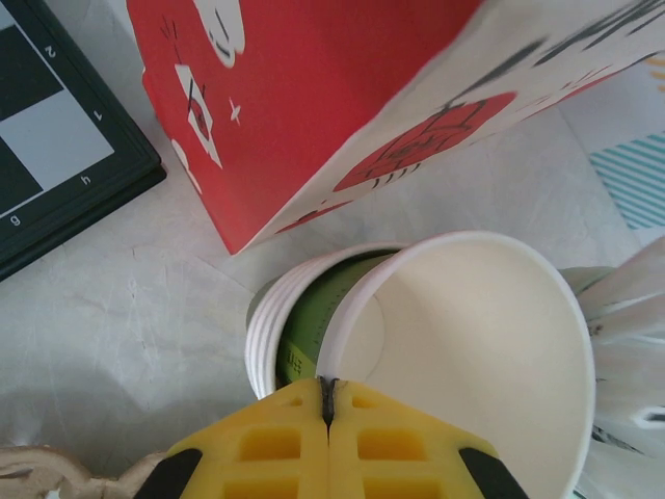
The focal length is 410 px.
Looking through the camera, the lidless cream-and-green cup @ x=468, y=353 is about 158 millimeters away.
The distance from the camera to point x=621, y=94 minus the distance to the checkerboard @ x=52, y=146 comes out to 112 millimeters.
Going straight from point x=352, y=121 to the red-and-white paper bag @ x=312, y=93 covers 11 millimeters.
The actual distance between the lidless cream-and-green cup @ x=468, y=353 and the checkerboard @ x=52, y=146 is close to 230 millimeters.
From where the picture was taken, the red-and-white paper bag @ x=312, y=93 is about 68 millimeters away.
